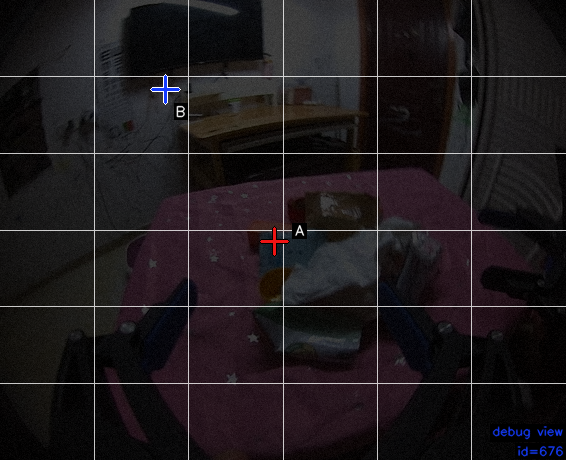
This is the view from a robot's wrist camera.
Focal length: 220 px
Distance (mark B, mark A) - 145.8 centimetres
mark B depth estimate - 107.0 centimetres
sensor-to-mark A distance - 23.3 centimetres
